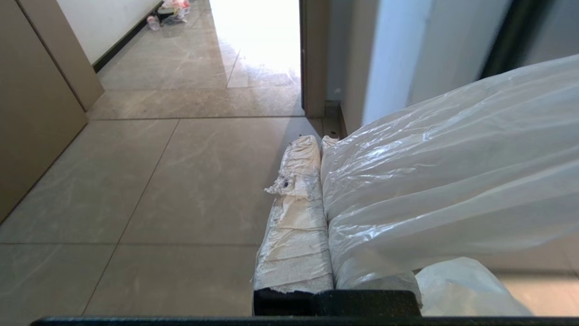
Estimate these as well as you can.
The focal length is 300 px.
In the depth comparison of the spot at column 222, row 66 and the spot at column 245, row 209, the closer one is the spot at column 245, row 209.
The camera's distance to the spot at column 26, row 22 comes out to 105 cm.
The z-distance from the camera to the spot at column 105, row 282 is 78 cm.
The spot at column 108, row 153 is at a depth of 116 cm.
